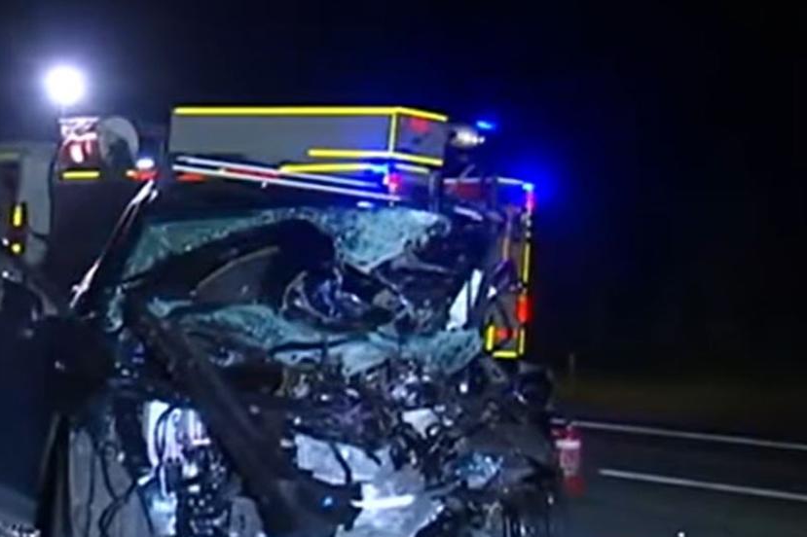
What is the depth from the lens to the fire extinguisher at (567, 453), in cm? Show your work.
Edge pixels: (563, 422), (579, 494)
True size across the view: about 33.2 cm
Size in pixels = sqrt((579 - 563)^2 + (494 - 422)^2) = 74 px
Focal length: about 1790 px
Depth = focal length * true size / size in pixels = 1790 * 33.2 / 74 = 803.1 cm
